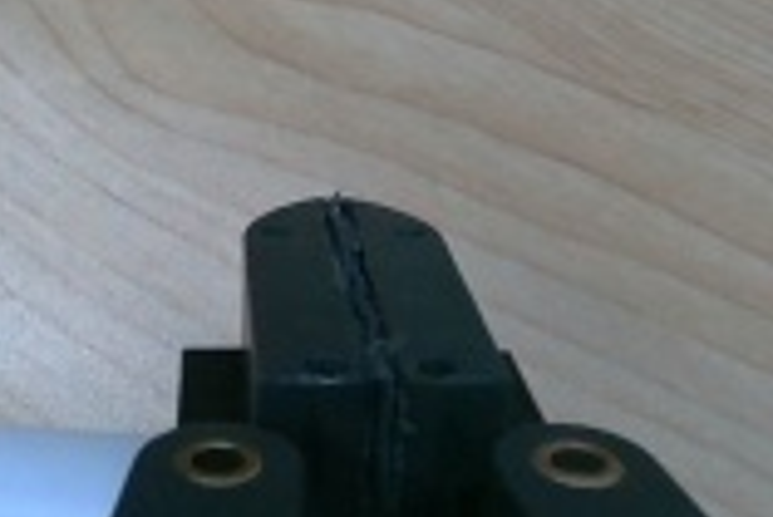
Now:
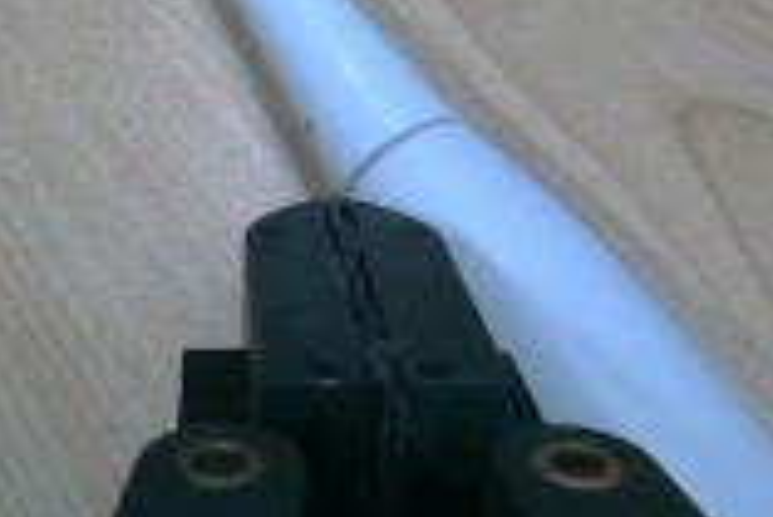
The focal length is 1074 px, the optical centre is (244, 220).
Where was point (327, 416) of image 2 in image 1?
on the gripper
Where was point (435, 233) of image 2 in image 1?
moved
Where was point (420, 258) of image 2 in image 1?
on the gripper
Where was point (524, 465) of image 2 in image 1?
on the gripper
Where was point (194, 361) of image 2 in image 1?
on the gripper
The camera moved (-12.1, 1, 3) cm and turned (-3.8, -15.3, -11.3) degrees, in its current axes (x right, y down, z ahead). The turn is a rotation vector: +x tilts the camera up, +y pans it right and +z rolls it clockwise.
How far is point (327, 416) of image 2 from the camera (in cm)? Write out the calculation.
Same point in image 1: it moves with the camera, so can't triangulate
Depth ≈ 7.7 cm
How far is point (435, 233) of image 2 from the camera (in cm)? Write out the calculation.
Same point in image 1: it moved, so can't triangulate
Depth ≈ 9.4 cm
